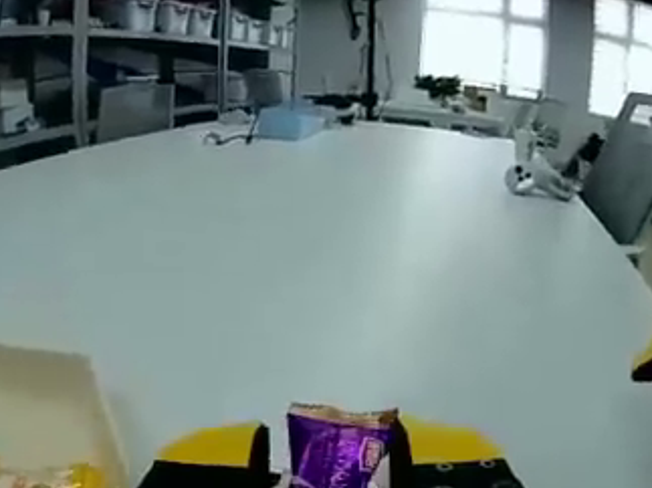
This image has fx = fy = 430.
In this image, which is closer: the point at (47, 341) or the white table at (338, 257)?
the point at (47, 341)

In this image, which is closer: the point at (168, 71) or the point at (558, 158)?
the point at (168, 71)

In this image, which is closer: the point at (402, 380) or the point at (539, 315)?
the point at (402, 380)

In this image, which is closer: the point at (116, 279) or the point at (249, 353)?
the point at (249, 353)

